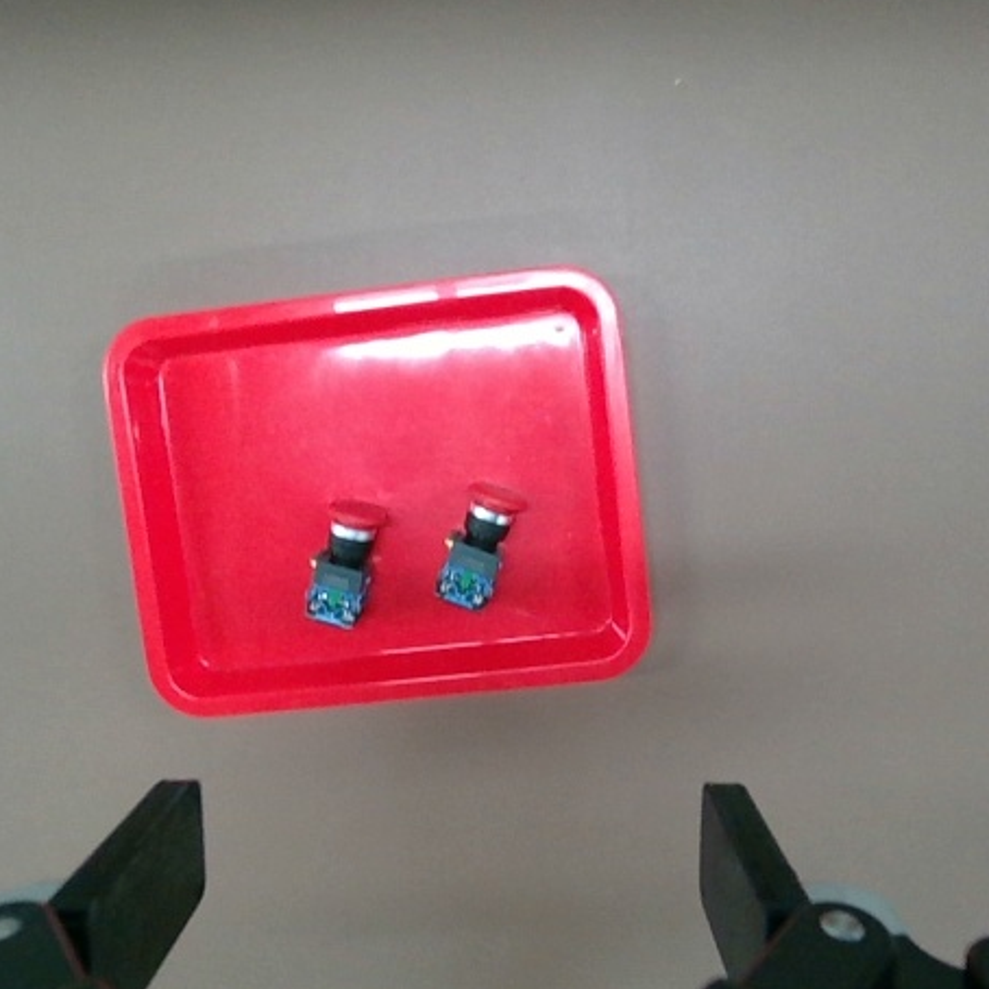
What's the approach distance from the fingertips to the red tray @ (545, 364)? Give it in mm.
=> 404 mm
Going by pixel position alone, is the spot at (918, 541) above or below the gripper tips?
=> Above
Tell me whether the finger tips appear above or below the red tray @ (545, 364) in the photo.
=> Below
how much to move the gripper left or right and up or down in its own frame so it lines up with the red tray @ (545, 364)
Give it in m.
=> Right by 0.03 m, up by 0.10 m
